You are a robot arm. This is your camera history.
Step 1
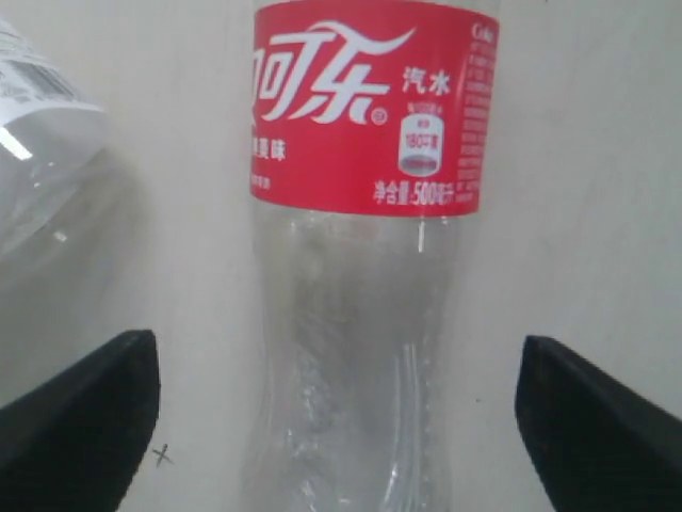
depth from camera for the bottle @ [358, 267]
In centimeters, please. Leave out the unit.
18.0
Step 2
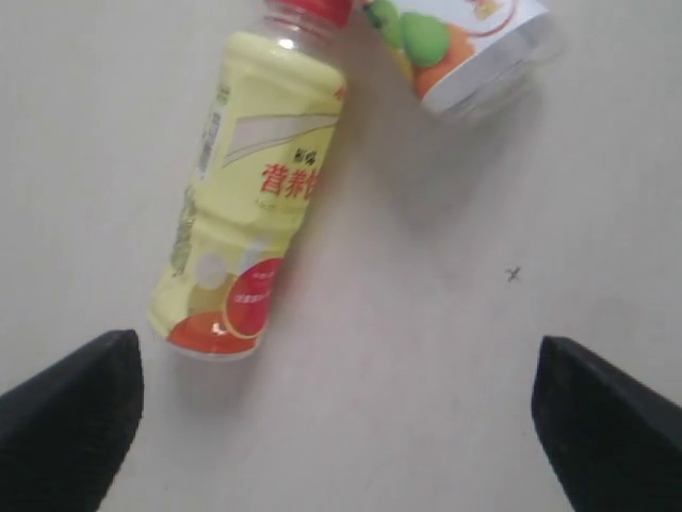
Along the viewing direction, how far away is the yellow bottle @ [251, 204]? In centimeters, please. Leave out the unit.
24.9
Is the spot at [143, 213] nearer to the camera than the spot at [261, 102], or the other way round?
spot at [261, 102]
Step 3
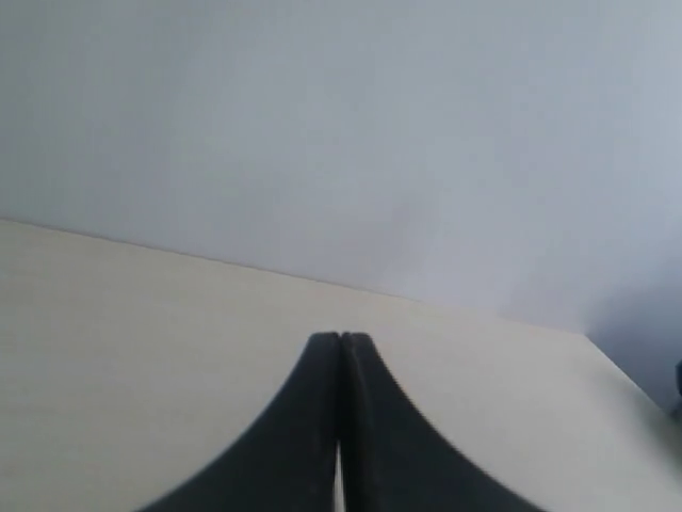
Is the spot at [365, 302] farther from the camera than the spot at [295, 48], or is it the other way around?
spot at [365, 302]
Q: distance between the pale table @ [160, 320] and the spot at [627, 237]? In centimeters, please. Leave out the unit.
78.3
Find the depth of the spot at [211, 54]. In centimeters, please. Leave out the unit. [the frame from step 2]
31.4
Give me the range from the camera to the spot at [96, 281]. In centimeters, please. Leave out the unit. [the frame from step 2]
36.4
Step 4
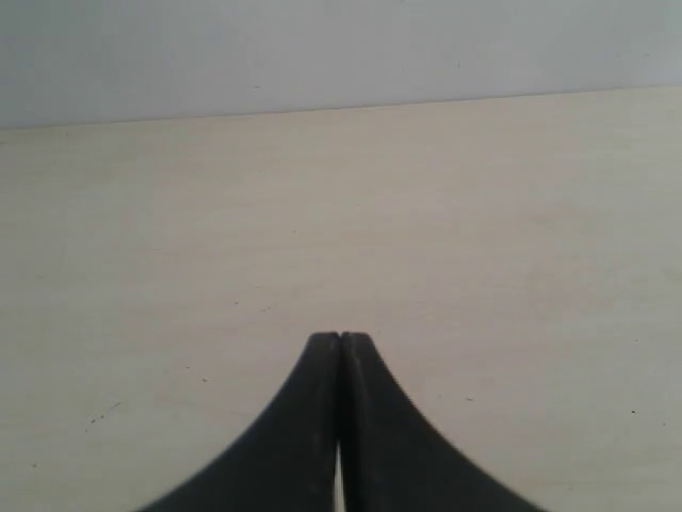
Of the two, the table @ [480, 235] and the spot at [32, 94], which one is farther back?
spot at [32, 94]
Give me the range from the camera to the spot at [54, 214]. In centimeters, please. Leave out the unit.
49.6
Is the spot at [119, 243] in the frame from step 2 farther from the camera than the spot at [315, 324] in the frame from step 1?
yes
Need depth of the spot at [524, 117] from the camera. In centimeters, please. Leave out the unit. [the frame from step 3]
74.4
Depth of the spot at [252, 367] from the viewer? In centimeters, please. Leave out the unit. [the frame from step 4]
34.0
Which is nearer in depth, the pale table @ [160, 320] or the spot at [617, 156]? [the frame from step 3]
pale table @ [160, 320]
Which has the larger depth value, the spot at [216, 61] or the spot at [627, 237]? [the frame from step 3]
spot at [627, 237]
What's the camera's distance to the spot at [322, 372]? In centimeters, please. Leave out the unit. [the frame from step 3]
9.6
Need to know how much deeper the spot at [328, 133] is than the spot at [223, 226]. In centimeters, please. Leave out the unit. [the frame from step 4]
14.8
